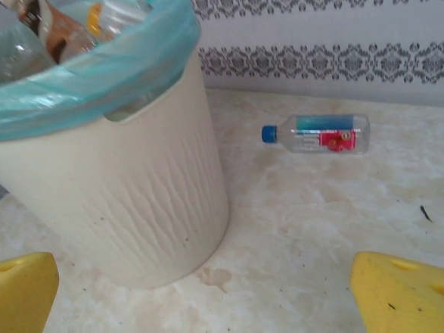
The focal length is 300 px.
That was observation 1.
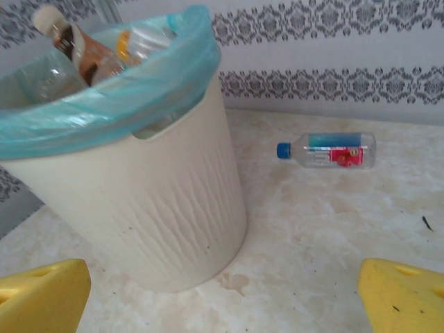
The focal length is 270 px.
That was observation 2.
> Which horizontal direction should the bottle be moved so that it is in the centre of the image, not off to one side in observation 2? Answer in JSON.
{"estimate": "left"}
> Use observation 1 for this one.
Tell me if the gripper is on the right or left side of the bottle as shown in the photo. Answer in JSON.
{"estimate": "left"}
